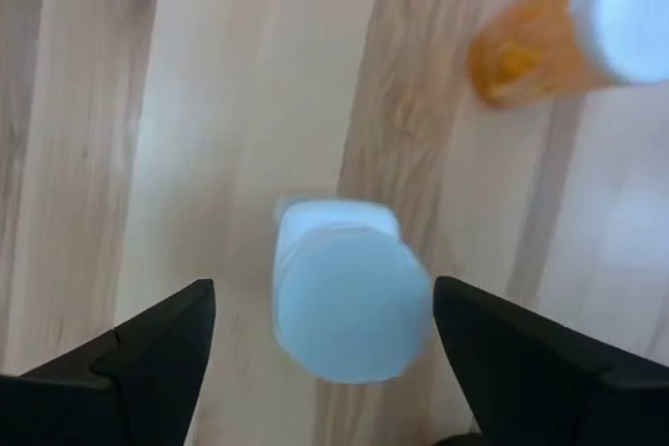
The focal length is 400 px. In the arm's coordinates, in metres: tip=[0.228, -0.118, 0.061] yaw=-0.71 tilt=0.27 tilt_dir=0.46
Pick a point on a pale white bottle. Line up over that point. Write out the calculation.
Pale white bottle: pixel (351, 278)
Where the gripper would land: (324, 297)
Gap right in the picture ≈ 0.004 m
Gap up in the picture ≈ 0.007 m
Picture right, in the arm's axes = (cos(yaw), sin(yaw)) = (cos(-0.71), sin(-0.71)) = (0.758, -0.652)
Picture up, in the arm's axes = (-sin(yaw), cos(yaw)) = (0.652, 0.758)
Move = gap right × picture right + gap up × picture up = 0.004 × (0.758, -0.652) + 0.007 × (0.652, 0.758) = (0.008, 0.003) m
New position = tip + move = (0.228, -0.118) + (0.008, 0.003) = (0.236, -0.115) m
Distance to move = √(0.008² + 0.003²) = 0.009 m
Lined up to begin with (within 0.02 m)? 0.009 < 0.02, so yes
